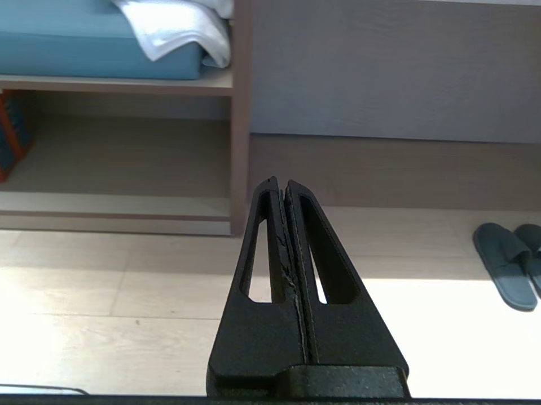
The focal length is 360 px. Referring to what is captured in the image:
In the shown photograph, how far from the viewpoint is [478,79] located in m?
1.27

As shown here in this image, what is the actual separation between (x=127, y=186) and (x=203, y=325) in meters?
0.45

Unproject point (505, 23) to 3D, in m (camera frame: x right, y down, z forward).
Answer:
(0.728, -0.556, 1.155)

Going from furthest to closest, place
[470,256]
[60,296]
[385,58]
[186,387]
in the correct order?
[385,58] → [470,256] → [60,296] → [186,387]

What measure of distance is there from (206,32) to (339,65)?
646 millimetres

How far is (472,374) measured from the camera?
76.6cm

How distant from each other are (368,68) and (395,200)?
451 mm

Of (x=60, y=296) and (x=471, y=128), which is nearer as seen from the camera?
(x=60, y=296)

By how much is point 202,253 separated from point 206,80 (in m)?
0.44

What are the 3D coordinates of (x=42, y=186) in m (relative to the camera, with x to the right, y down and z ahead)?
(-0.630, -0.044, 0.976)

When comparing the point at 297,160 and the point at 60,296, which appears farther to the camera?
the point at 297,160

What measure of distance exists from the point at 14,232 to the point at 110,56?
0.58 metres

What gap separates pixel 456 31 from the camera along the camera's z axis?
1.17 meters

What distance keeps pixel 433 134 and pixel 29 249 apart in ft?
4.54

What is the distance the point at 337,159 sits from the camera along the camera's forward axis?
1.29 m

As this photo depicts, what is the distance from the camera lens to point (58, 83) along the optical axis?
69.8 cm

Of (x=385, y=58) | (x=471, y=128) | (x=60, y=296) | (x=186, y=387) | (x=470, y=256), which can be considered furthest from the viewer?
(x=471, y=128)

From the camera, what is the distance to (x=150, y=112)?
1.26 m

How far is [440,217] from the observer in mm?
1113

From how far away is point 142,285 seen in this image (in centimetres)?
85.7

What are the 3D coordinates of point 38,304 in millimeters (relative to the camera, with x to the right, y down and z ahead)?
(-525, 231, 800)

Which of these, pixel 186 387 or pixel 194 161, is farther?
pixel 194 161

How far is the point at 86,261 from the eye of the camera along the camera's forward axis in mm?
897
